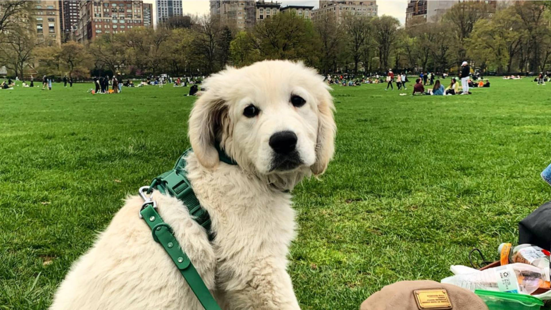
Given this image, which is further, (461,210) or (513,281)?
(461,210)

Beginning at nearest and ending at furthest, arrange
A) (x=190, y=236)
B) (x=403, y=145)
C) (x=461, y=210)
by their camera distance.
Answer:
1. (x=190, y=236)
2. (x=461, y=210)
3. (x=403, y=145)

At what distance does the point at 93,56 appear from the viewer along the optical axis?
73750 millimetres

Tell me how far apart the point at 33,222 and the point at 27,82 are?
2634 inches

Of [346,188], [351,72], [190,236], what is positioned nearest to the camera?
[190,236]

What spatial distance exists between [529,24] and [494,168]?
7377 centimetres

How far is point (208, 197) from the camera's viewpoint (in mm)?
2137

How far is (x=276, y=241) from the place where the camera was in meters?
2.12

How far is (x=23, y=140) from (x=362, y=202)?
9.30 meters

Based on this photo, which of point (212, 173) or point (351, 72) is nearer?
point (212, 173)

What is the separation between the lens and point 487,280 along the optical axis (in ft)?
9.93

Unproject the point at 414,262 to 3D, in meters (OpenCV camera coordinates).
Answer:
(1.27, 0.98, 3.68)

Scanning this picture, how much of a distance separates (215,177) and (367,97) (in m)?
25.9

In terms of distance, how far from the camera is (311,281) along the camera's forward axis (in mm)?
3438

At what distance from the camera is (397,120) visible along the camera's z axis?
1401 centimetres

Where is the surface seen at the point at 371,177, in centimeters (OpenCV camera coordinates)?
(155, 36, 648)

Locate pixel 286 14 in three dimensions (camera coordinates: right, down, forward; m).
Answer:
(1.10, -14.24, 40.84)

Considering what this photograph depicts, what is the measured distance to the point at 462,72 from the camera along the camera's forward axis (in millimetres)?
27906

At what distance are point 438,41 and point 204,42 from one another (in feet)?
170

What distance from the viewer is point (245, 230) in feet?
6.74

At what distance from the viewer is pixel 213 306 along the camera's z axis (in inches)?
74.6

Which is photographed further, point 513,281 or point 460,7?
point 460,7

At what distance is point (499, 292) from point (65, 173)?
6.86 metres
